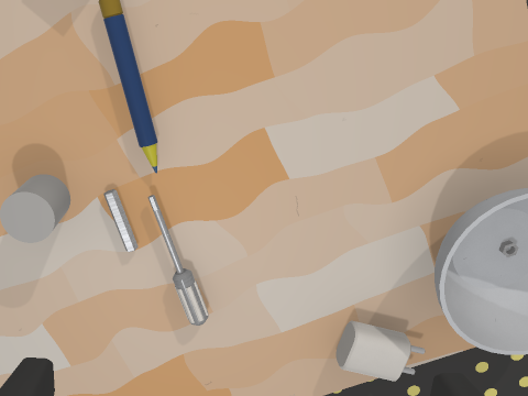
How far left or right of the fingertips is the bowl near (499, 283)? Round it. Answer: 0.20 meters right
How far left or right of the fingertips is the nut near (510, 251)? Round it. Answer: 0.21 meters right
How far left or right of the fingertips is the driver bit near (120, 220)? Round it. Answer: 0.07 meters left
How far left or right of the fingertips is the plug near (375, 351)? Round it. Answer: 0.11 meters right
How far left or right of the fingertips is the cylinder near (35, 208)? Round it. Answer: 0.11 meters left
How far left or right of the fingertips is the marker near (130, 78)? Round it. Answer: 0.05 meters left
